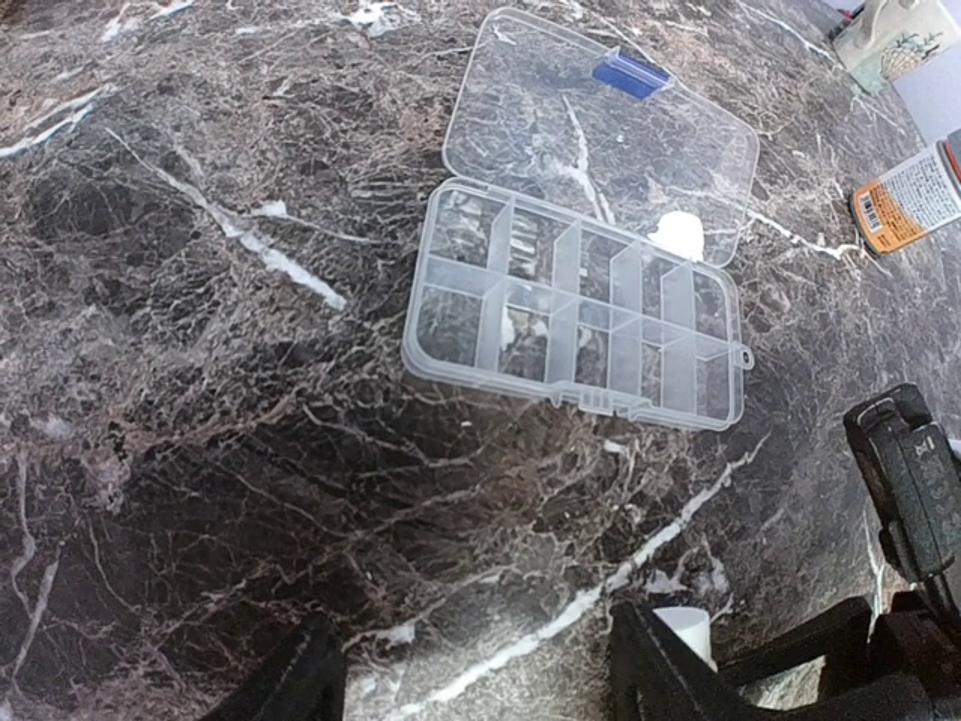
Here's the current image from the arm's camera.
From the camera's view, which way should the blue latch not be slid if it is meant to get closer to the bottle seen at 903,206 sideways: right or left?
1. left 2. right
1
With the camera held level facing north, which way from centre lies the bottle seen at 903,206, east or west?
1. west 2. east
2
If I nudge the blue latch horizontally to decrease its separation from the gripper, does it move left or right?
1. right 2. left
2
